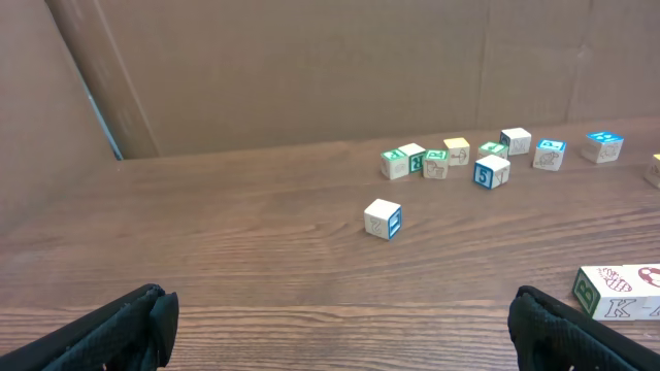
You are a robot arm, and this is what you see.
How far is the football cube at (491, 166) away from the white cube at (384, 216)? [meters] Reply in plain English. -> The football cube at (491, 166) and the white cube at (384, 216) are 0.163 m apart.
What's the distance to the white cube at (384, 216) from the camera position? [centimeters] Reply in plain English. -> The z-distance from the camera to the white cube at (384, 216) is 35.3 cm.
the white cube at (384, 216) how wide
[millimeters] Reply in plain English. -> The white cube at (384, 216) is approximately 44 mm in width.
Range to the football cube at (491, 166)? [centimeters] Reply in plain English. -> From the viewpoint of this photo, the football cube at (491, 166) is 41.1 cm away.
